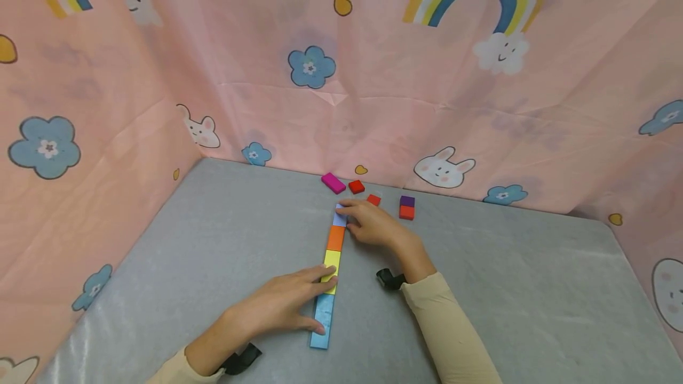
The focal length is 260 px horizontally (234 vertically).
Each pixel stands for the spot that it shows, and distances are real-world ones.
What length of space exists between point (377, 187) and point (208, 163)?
1.424ft

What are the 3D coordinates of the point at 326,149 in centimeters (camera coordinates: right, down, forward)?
(-1.3, -10.8, 59.8)

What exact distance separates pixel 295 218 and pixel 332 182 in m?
0.137

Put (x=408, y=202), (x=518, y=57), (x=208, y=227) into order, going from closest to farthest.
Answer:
(x=518, y=57) → (x=208, y=227) → (x=408, y=202)

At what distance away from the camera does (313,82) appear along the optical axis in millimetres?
488

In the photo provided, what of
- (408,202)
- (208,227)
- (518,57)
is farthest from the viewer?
(408,202)

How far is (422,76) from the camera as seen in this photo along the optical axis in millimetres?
444

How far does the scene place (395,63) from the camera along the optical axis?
43.6 centimetres

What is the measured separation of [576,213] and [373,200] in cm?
49.1

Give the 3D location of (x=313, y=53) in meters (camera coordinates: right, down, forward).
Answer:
(-0.033, -0.266, 0.446)

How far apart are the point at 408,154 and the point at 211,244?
0.464 m

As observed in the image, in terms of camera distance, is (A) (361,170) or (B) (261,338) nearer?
(B) (261,338)

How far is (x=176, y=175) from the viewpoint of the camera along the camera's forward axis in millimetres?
591

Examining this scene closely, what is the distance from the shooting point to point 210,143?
64.4 cm

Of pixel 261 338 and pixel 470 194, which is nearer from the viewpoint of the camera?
pixel 261 338

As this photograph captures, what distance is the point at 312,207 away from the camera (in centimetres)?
58.8

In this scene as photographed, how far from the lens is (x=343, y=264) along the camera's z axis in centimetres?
50.6

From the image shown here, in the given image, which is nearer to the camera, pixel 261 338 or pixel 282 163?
pixel 261 338

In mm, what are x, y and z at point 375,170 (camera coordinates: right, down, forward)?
(104, -58, 617)

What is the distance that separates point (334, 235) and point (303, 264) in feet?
0.293

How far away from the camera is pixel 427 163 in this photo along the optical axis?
1.901ft

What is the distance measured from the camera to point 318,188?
62.4cm

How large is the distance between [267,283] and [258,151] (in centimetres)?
37.0
